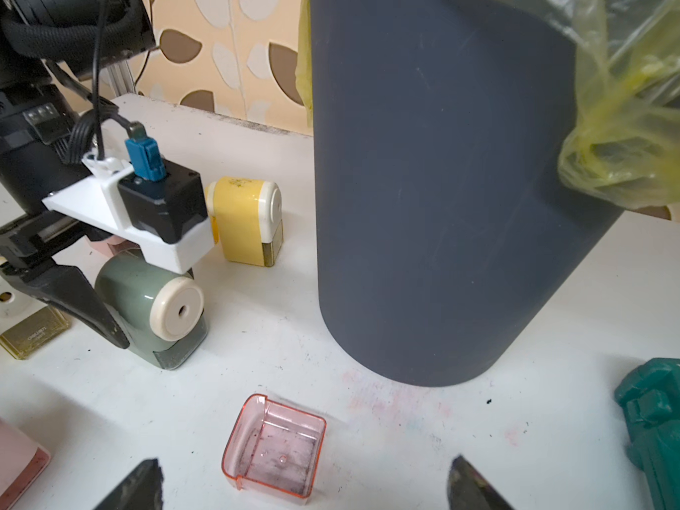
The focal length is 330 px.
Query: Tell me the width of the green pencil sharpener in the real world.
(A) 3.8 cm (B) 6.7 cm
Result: (B) 6.7 cm
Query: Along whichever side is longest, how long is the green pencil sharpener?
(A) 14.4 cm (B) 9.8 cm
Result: (B) 9.8 cm
